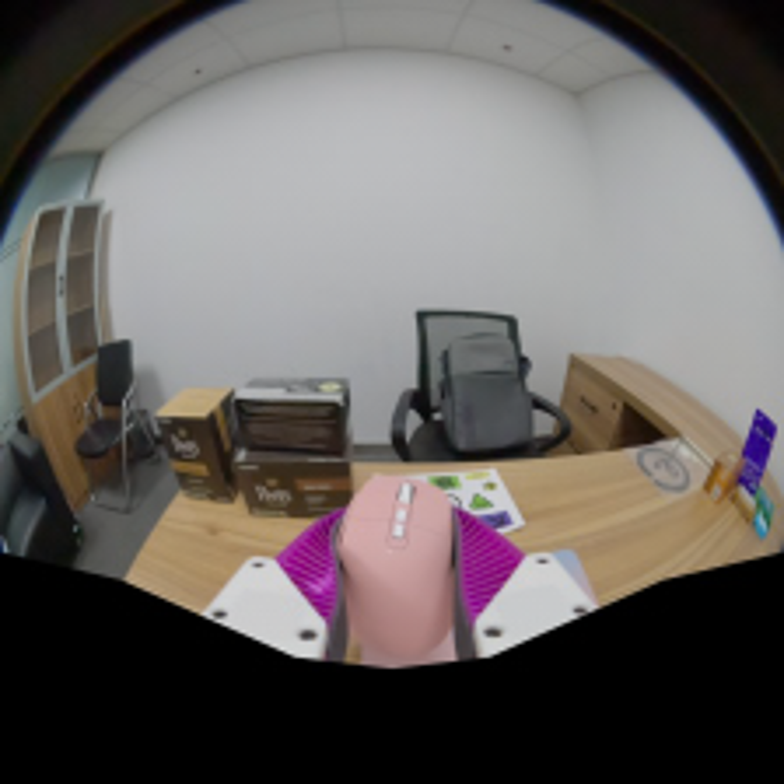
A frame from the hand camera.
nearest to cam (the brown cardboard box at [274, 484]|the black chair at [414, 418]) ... The brown cardboard box.
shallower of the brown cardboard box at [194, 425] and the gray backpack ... The brown cardboard box.
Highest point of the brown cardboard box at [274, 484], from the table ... 0.099 meters.
